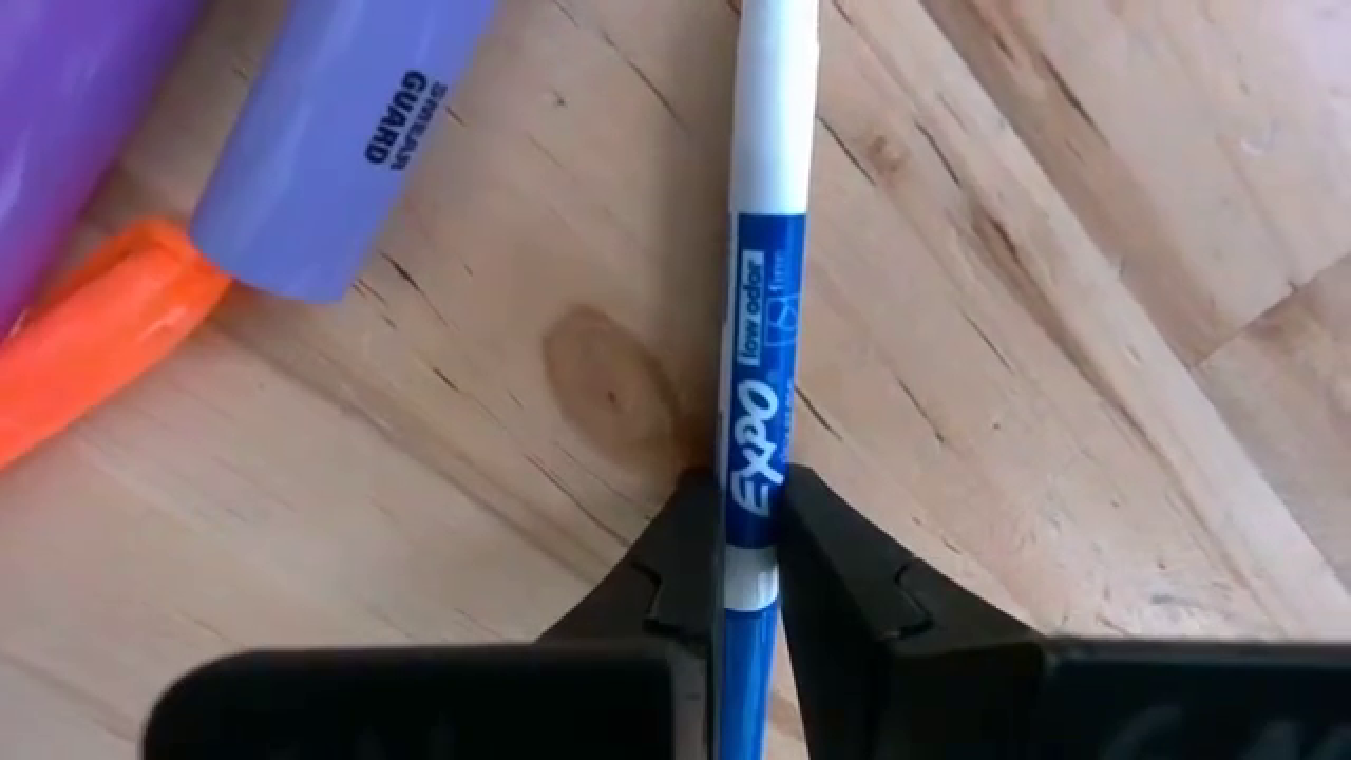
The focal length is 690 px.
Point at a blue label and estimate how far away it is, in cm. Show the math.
Location: (771, 235)
Endpoints: (748, 545), (770, 216)
Apparent span = √((770 − 748)² + (545 − 216)²) = 330 px
Real span ≈ 4.4 cm
Distance from the camera = focal length × real span ÷ apparent span = 690 × 4.4 ÷ 330 = 9.2 cm
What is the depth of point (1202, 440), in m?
0.11
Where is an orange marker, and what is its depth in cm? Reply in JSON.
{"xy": [119, 315], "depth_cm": 8.5}
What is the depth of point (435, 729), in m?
0.04
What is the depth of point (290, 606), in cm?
11.0
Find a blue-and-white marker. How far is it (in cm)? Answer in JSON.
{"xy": [775, 49], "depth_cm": 7.8}
